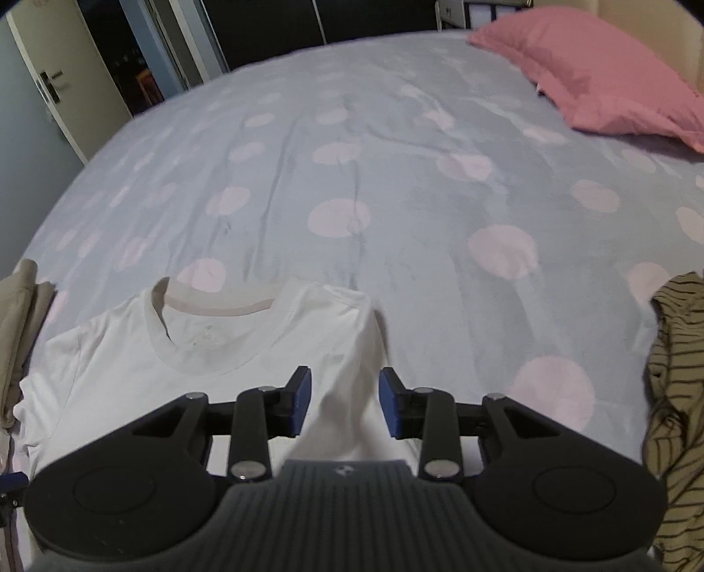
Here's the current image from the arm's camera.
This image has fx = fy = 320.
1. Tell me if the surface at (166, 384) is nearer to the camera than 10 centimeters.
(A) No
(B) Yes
(A)
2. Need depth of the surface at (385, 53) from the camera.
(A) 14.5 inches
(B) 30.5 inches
(B)
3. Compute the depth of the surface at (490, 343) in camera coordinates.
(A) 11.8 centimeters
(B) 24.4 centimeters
(B)
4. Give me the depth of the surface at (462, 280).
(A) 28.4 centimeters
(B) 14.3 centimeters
(A)
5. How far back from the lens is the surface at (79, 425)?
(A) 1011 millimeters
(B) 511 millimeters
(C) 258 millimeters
(C)
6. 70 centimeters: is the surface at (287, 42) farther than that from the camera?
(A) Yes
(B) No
(A)
